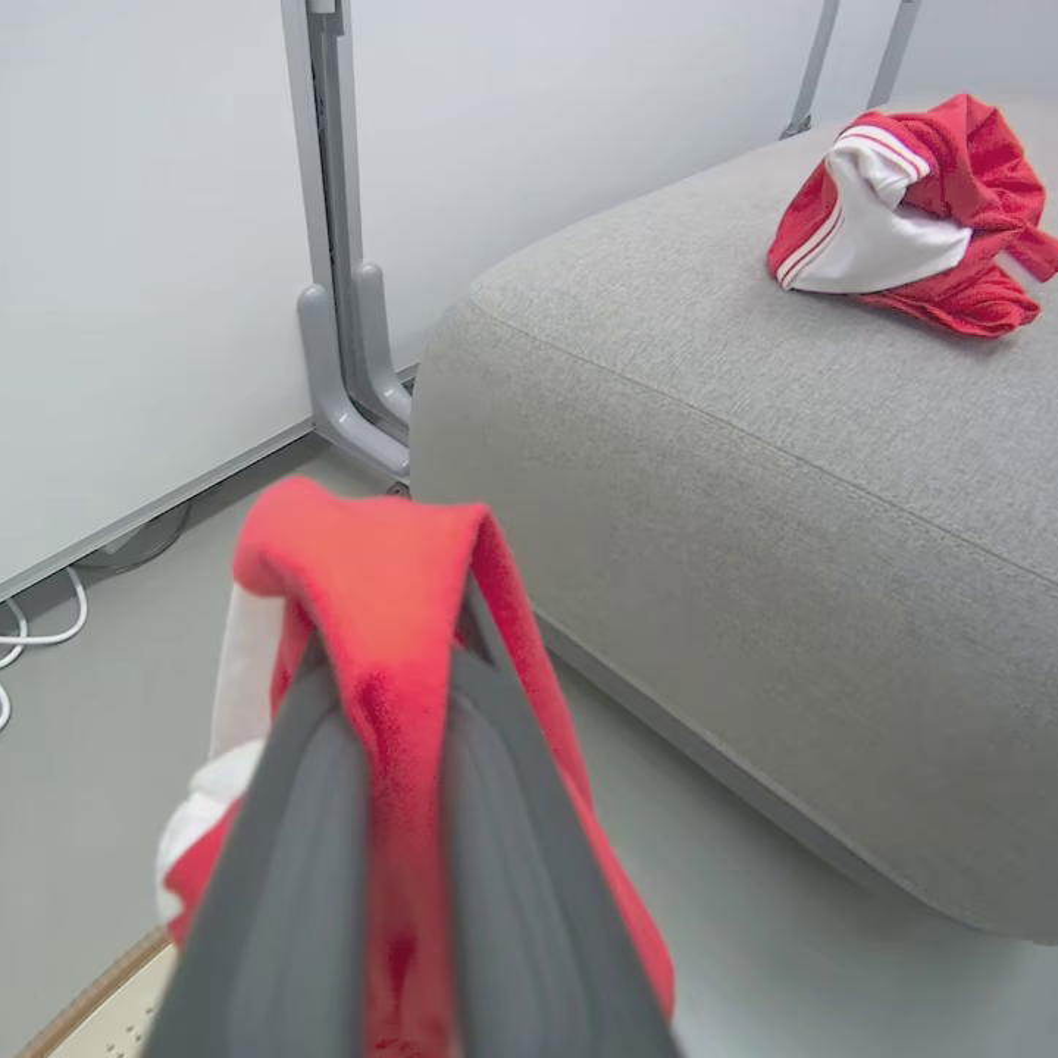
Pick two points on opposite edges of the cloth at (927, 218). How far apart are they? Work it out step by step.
True span ≈ 12.4 cm
Opposite edges: (904, 311), (959, 95)
Span in pixels = √((959 − 904)² + (311 − 95)²) = 223 px
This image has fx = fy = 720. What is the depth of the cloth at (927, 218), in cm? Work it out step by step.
Distance = focal length × true span ÷ span in pixels = 720 × 12.4 ÷ 223 = 40.0 cm
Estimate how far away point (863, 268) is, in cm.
41.6
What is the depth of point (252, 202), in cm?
67.5
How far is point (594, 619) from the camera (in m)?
0.53
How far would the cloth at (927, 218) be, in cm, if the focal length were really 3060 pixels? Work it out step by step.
Distance = focal length × true span ÷ span in pixels = 3060 × 12.4 ÷ 223 = 170.2 cm
